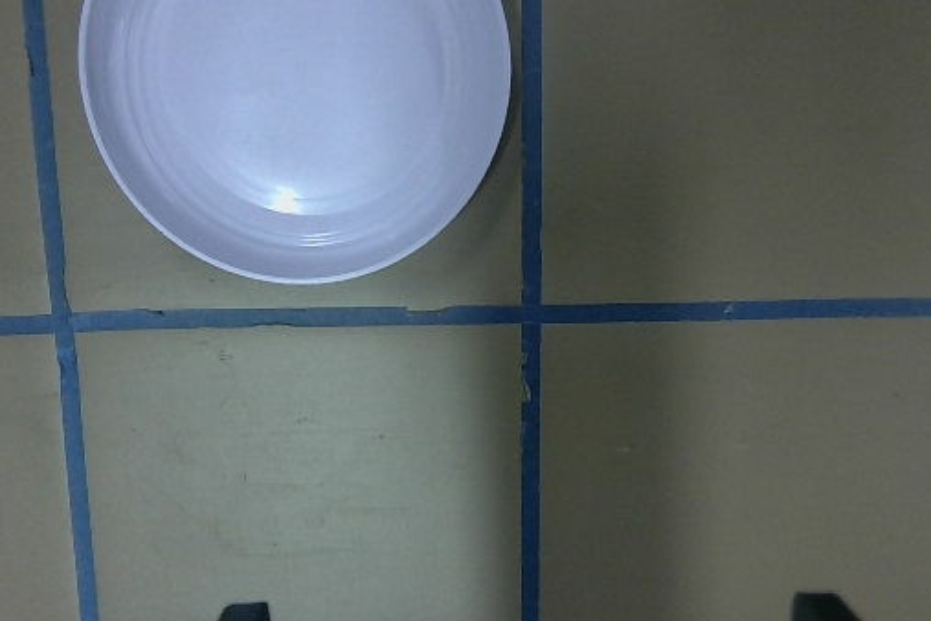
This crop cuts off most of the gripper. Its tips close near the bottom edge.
In this wrist-cam shot, is the plate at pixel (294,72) on the left or the right side of the fingers?
left
If the hand keeps moving straight where it points, how far until the fingertips are level with the plate in cm? Digits only.
27.4
